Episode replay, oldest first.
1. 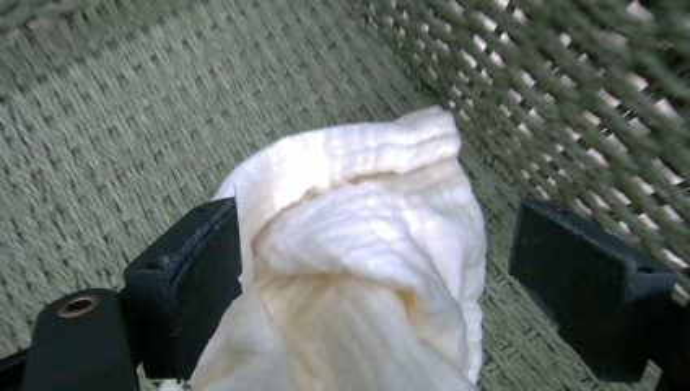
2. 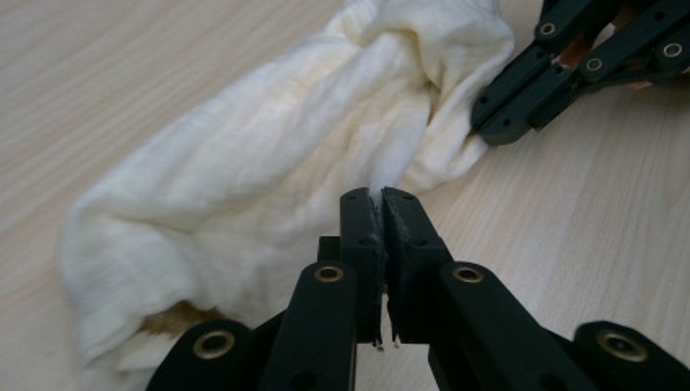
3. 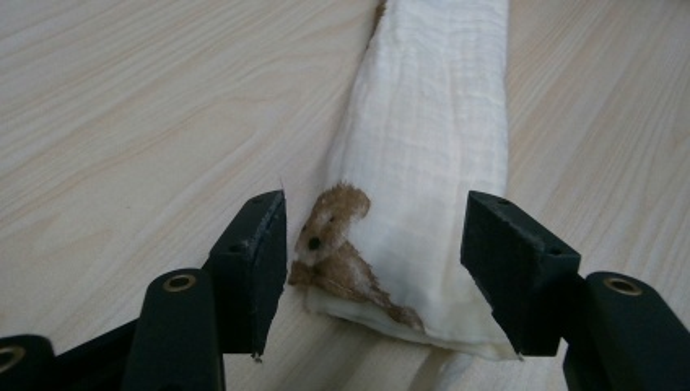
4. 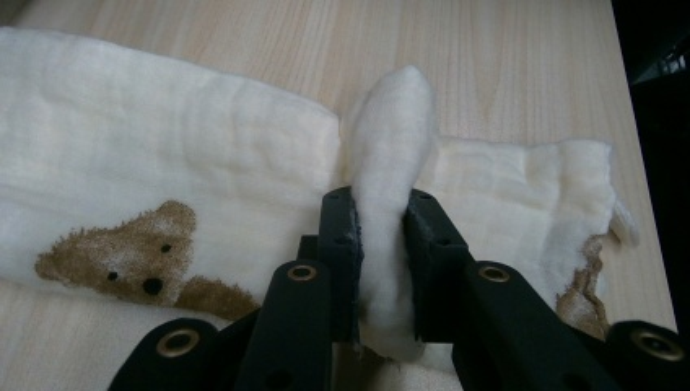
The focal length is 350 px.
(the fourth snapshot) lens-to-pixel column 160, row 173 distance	99 mm.
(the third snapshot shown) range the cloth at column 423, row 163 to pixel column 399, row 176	14 mm.
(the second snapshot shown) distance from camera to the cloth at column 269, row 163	126 mm.
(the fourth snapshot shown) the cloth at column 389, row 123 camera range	113 mm.
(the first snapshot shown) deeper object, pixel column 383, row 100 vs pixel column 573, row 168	Pixel column 383, row 100.
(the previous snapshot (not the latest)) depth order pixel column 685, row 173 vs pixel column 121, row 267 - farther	Pixel column 685, row 173.
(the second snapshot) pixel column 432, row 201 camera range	159 mm.
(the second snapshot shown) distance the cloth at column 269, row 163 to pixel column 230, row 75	82 mm.
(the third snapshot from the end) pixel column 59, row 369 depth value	115 mm.
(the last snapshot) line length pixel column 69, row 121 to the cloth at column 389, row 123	93 mm.
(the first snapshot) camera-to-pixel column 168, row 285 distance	64 mm.
